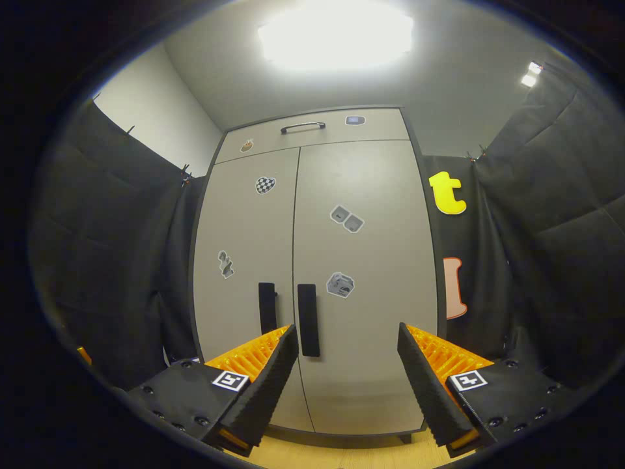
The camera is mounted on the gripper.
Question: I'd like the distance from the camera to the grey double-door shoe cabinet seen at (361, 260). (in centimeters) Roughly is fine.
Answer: About 34 centimeters from the camera.

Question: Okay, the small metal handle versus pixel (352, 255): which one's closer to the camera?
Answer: That would be pixel (352, 255).

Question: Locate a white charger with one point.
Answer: I can't spot any white charger.

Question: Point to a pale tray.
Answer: The camera can't see the pale tray from here.

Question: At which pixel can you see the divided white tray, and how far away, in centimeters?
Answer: No divided white tray in view, so I can't say.

